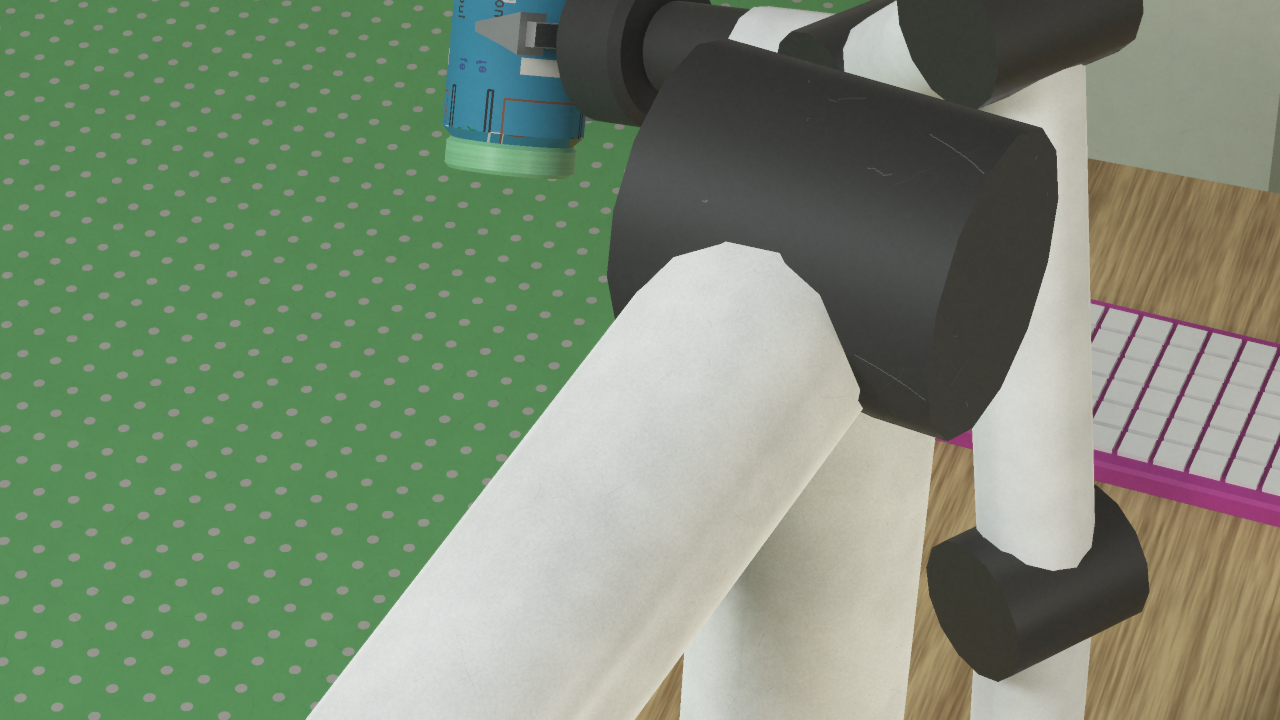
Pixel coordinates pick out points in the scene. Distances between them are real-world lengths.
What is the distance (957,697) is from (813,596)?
64.8cm

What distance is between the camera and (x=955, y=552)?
4.830 ft

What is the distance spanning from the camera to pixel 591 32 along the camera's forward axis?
1.64 m

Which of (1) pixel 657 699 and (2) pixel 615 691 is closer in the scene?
(2) pixel 615 691

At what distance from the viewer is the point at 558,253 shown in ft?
9.99

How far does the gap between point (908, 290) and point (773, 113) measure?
6.9 cm

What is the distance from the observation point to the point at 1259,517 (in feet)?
5.89

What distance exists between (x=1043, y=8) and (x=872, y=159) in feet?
1.07

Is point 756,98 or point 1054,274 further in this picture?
point 1054,274

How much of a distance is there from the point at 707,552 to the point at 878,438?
8.6 centimetres

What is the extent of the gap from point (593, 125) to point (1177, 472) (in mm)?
1438

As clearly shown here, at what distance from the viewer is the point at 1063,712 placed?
4.965 feet

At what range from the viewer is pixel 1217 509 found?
180.5 cm

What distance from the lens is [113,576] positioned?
2.74 m

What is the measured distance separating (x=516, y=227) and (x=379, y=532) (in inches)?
15.83

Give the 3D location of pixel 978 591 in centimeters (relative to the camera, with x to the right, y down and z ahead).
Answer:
(14.0, 9.6, 146.7)

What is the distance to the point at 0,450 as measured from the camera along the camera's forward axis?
9.370 feet

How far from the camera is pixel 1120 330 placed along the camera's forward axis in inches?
74.64

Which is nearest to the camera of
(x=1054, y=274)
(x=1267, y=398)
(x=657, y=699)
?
(x=1054, y=274)

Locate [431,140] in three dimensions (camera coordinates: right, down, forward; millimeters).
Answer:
(-186, -196, 3174)

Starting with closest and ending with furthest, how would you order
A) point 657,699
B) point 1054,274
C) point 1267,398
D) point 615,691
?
point 615,691 < point 1054,274 < point 657,699 < point 1267,398

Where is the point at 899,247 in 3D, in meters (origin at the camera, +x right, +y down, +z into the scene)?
(0.073, -0.031, 0.993)
